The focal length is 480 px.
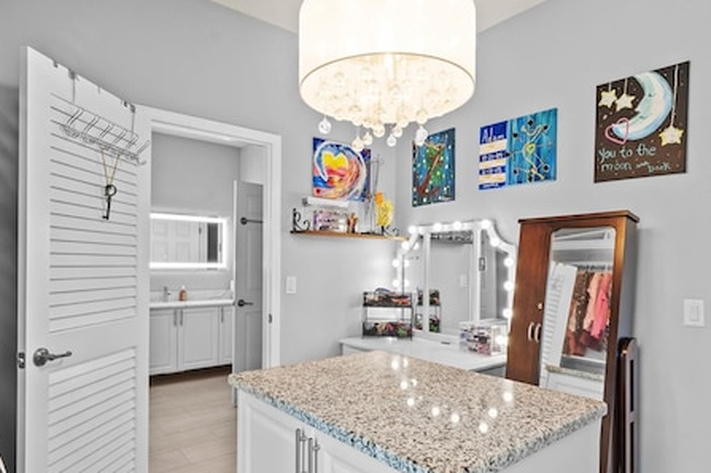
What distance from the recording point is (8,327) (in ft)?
6.93

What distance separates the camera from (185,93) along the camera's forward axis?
2.77 m

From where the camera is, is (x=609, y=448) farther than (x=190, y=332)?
No

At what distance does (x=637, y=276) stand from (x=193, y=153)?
4.62 metres

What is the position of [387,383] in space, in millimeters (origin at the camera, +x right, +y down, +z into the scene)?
(110, 505, 1617)

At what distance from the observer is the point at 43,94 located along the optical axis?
6.32 feet

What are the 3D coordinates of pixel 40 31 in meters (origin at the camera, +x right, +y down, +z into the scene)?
(-1.46, -0.94, 2.29)

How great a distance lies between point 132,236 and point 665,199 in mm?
2586

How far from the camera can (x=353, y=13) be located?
128cm

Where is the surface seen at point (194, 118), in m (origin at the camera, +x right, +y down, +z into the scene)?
(-0.91, -0.66, 2.78)

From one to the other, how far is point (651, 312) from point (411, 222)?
5.92 ft

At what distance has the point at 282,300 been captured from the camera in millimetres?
3145

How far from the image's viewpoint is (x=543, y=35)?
2816mm

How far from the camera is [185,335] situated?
16.4 ft

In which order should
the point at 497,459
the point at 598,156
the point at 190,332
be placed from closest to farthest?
the point at 497,459 → the point at 598,156 → the point at 190,332

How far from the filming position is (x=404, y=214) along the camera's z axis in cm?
376

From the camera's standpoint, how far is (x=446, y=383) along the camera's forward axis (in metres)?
1.63

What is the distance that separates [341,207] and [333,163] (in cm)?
32

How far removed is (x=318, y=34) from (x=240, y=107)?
176 centimetres

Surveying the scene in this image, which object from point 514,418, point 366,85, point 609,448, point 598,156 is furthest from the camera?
point 598,156

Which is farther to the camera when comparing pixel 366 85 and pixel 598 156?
pixel 598 156

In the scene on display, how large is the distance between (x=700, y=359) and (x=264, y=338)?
237 cm

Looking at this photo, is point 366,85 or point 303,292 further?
point 303,292
